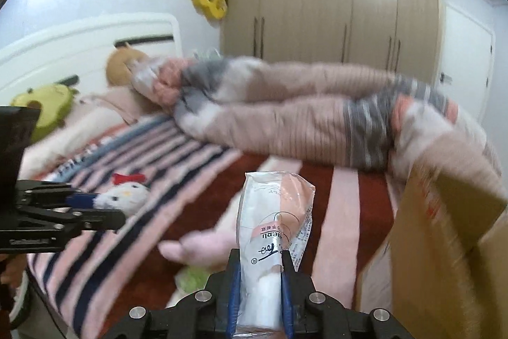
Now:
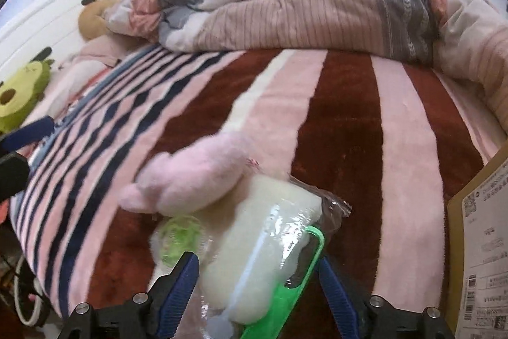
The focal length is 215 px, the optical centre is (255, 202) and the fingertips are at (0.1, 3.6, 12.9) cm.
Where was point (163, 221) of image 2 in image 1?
[184, 269]
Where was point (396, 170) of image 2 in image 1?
[325, 255]
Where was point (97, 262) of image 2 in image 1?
[124, 287]
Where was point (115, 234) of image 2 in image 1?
[142, 271]
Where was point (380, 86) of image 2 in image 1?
[331, 197]
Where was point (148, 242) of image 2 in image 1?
[173, 279]
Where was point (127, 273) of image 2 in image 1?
[149, 296]
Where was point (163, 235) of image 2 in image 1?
[184, 276]
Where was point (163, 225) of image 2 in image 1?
[185, 271]
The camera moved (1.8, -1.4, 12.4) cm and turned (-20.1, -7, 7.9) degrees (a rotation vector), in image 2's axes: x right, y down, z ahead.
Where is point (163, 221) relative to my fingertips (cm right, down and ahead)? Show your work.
In image 1: (184, 269)
Lens distortion: small
Without the rotation = (184, 269) rotated by (20.1, 7, -7.9) degrees = (219, 197)
Disparity in x = 219 − 163 = 56 px
Pixels from centre = 219 − 255 = -36 px
Depth = (focal length × move right − pixels from centre × move ahead) / disparity = (215 × 1.8 − (-36) × 12.4) / 56 = (387 − (-446.4)) / 56 = 833.4 / 56 = 14.9 cm
Right of the camera ≈ -6.9 cm
Down from the camera ≈ 1.4 cm
Offset = (right, down, depth) − fingertips = (-6.9, 1.4, 14.9) − (0.1, 3.6, 12.9) = (-7.0, -2.2, 2.0) cm
Between the fingers? no
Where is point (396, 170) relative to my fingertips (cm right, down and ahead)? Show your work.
In image 1: (325, 255)
Lens distortion: too large to triangulate
Depth ≈ 14.5 cm
Right of the camera ≈ 11.3 cm
Down from the camera ≈ -2.6 cm
Offset = (right, down, depth) − fingertips = (11.3, -2.6, 14.5) − (0.1, 3.6, 12.9) = (11.2, -6.2, 1.6) cm
Between the fingers? no
